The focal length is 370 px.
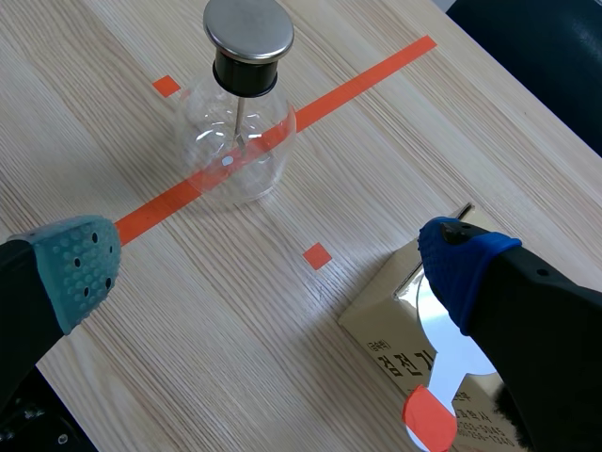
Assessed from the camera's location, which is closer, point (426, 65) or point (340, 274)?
point (340, 274)

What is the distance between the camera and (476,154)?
40.4cm

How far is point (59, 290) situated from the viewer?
8.5 cm

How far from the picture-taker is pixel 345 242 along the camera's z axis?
330 millimetres

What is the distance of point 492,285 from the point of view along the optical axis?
8.4cm

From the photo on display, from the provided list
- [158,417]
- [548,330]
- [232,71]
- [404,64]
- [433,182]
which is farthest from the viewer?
[404,64]

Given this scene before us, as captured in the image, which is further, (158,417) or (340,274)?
(340,274)

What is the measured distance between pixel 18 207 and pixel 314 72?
304mm

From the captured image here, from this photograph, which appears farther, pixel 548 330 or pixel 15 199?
pixel 15 199

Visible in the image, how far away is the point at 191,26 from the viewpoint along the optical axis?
39.3 cm

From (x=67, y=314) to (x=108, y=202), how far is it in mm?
239

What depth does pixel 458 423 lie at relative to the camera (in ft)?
0.787

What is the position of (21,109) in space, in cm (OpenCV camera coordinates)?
(-24.8, -9.9, 31.6)

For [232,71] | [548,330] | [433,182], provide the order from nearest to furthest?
[548,330] → [232,71] → [433,182]

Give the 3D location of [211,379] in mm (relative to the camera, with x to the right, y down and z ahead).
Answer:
(-69, 112, 265)

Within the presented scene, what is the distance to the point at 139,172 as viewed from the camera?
0.316 meters

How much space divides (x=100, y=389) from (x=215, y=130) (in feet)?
0.638

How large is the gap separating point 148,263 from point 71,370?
8.8cm

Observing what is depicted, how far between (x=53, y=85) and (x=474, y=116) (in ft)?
1.436

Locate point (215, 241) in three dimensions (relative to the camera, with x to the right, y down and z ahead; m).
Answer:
(-0.075, 0.015, 0.307)

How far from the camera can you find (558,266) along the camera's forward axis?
0.367 m

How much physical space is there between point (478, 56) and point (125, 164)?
44.0cm

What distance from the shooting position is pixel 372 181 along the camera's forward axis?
0.362m
